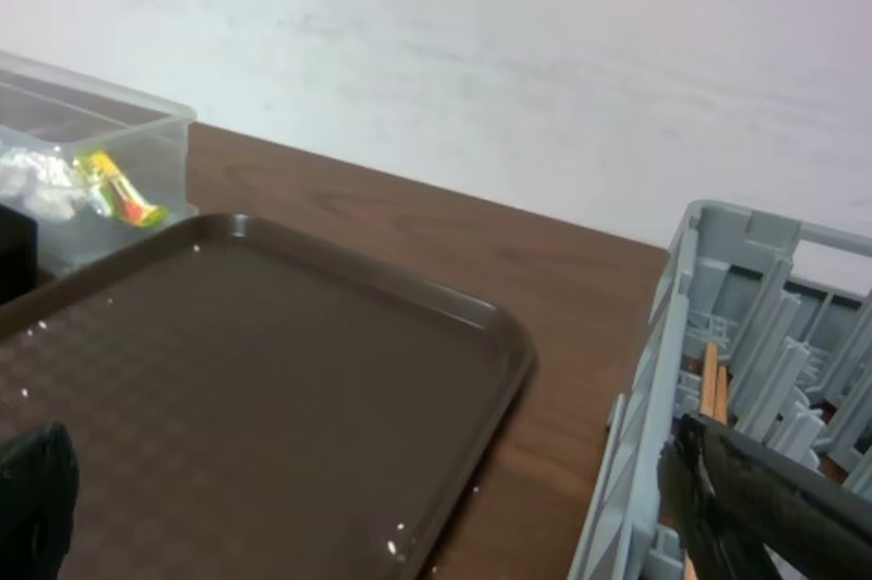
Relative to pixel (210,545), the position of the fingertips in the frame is higher.
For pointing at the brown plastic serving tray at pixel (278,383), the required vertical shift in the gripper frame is down.
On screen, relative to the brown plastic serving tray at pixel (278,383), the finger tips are lower.
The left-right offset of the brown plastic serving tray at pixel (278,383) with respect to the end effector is 5.1 centimeters left.
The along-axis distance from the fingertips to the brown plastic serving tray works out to 22.4 centimeters.
